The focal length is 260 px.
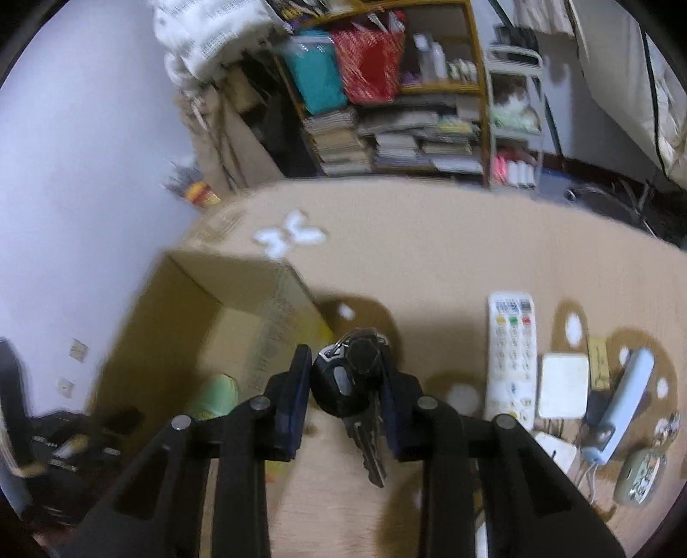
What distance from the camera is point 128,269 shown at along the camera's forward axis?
0.90 meters

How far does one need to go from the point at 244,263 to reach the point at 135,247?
3.778ft

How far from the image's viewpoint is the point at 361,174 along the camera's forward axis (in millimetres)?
1028

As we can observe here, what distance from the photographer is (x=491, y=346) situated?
0.18 meters

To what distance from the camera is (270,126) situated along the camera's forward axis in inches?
38.68

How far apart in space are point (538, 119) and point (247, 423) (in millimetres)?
1019

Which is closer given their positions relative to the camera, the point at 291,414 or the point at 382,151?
the point at 291,414

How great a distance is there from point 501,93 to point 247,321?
3.285 ft

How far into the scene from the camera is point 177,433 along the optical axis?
57 mm

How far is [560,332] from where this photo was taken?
174 millimetres

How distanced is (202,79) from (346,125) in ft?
1.82

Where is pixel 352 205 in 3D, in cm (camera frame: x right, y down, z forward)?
(1.4, -11.0, 35.0)

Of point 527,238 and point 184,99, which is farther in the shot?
point 184,99

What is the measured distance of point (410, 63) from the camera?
25.25 inches

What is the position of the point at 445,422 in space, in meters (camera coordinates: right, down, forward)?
(0.030, 0.039, 0.065)

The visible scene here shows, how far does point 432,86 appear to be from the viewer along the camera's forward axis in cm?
64.9

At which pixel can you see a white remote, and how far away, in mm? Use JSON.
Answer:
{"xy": [511, 356], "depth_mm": 170}

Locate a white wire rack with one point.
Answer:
(515, 128)

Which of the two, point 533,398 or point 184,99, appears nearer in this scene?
point 533,398

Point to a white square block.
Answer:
[562, 385]
